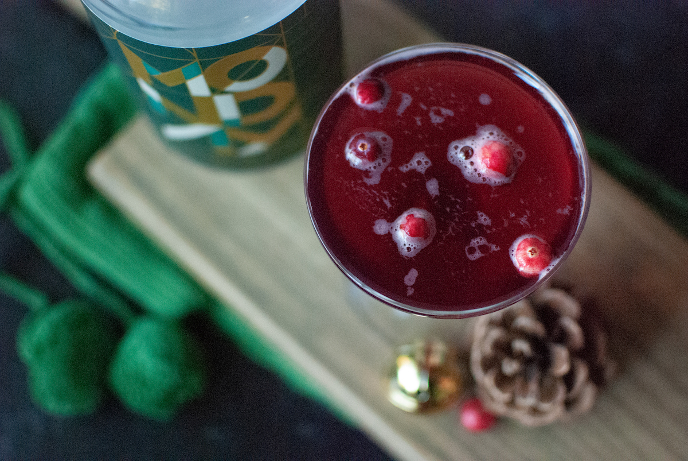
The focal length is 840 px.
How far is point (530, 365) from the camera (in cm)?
33.4
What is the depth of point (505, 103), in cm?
30.0
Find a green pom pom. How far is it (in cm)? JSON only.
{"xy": [66, 357], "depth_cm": 39.7}
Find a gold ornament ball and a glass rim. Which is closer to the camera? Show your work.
Gold ornament ball: pixel (424, 377), depth ≈ 35.1 cm
Glass rim: pixel (547, 98), depth ≈ 29.9 cm
Comparison: 29.9 < 35.1
Answer: glass rim
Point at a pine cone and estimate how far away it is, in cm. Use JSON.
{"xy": [538, 359], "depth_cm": 33.4}
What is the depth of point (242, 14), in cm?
28.1
